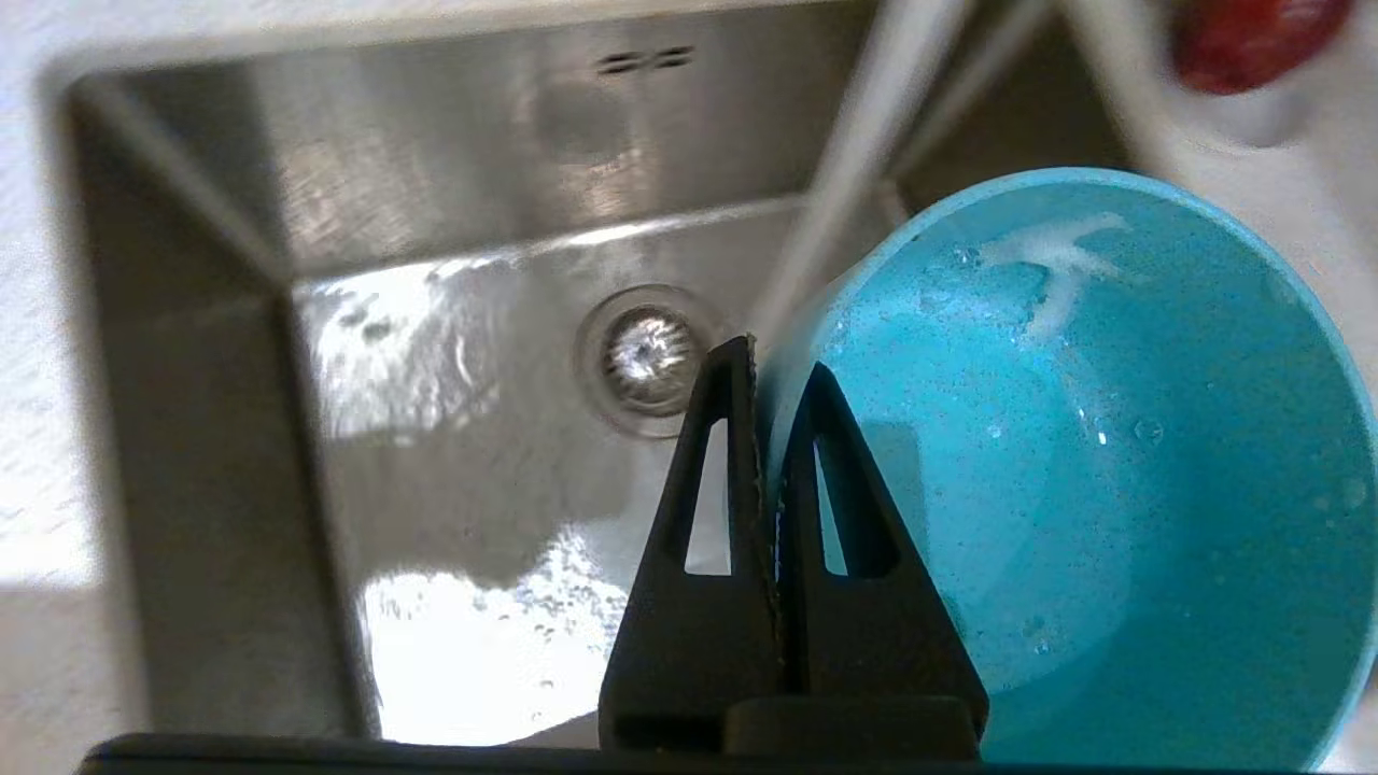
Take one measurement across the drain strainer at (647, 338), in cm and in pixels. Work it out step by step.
Actual size ≈ 11.2 cm
Edges: (609, 420), (672, 287)
Apparent size = √((672 − 609)² + (420 − 287)²) = 147 px
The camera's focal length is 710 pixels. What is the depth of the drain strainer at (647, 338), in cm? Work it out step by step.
Distance from the camera = focal length × actual size / apparent size = 710 × 11.2 / 147 = 54.1 cm
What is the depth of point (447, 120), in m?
0.39
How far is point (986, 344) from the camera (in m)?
0.17
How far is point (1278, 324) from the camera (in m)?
0.15
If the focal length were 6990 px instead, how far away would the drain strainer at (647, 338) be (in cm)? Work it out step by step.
Distance from the camera = focal length × actual size / apparent size = 6990 × 11.2 / 147 = 532.6 cm
